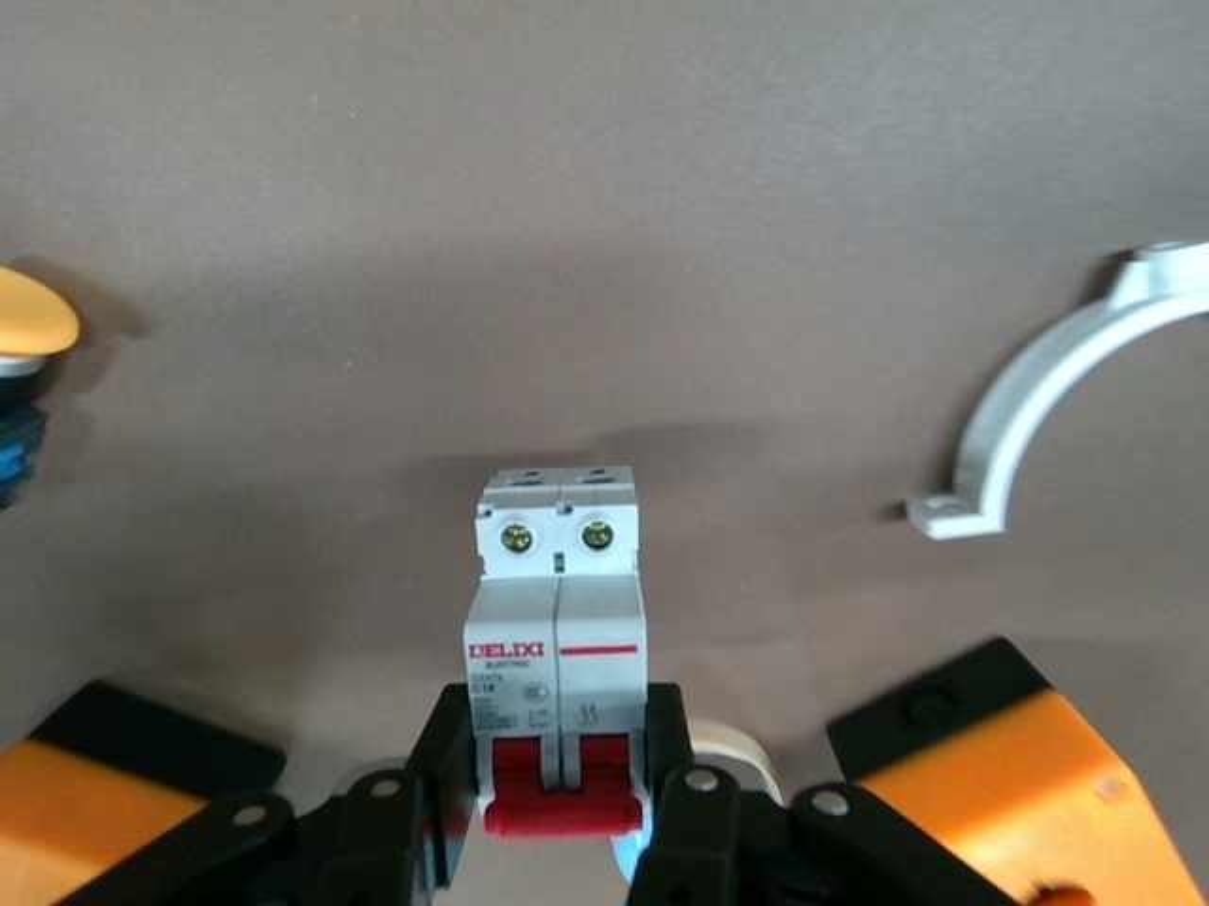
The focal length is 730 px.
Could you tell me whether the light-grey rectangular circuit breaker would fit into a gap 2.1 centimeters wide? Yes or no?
no
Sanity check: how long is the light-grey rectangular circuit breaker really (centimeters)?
It comes to about 8.6 centimeters.
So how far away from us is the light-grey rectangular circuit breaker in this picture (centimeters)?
It's about 14.6 centimeters away.
